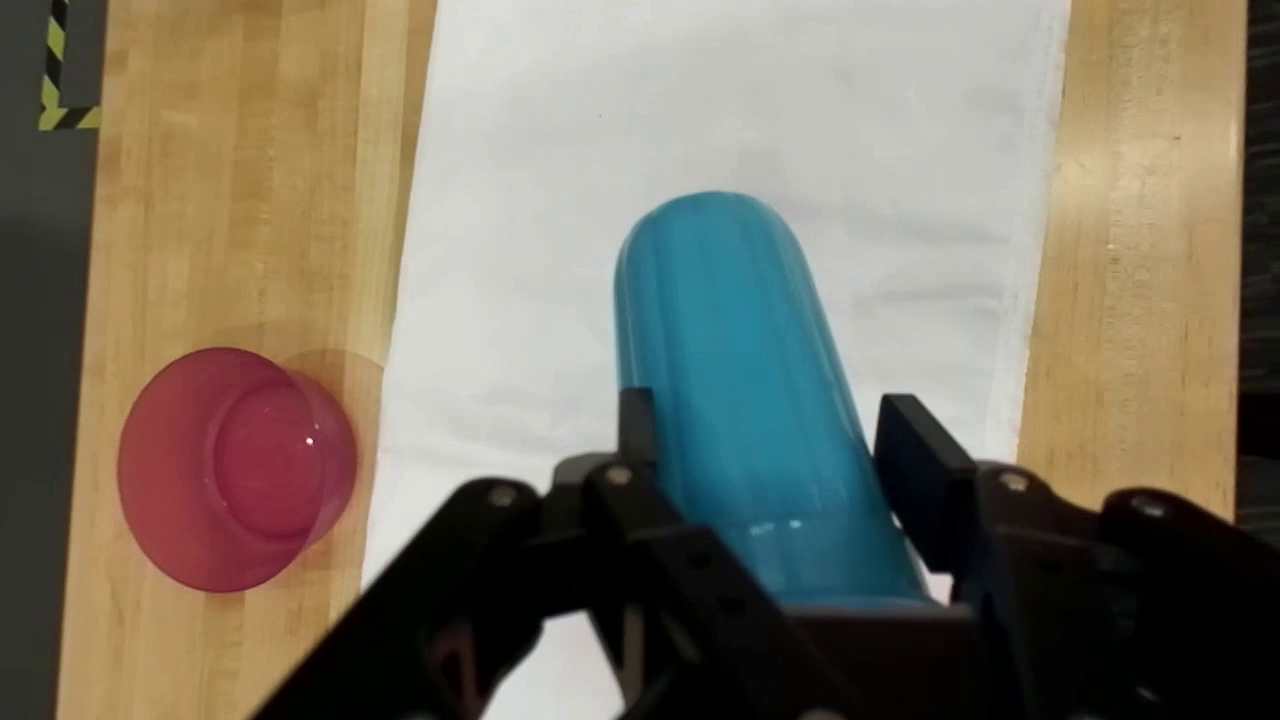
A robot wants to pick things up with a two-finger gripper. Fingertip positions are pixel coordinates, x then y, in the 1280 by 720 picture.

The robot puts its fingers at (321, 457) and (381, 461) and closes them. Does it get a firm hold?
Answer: Yes

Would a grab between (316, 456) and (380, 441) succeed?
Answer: Yes

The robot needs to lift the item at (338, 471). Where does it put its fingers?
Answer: [[308, 468], [389, 434]]

